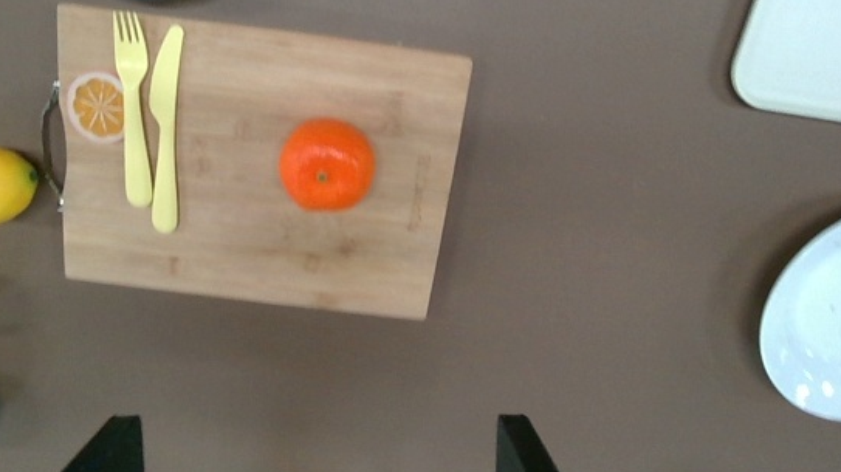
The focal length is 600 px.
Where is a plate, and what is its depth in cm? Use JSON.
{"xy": [807, 310], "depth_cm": 56.0}
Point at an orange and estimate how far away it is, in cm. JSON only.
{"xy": [329, 157], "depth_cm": 44.9}
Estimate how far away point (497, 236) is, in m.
0.542
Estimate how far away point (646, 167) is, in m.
0.522
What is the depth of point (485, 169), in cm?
52.2
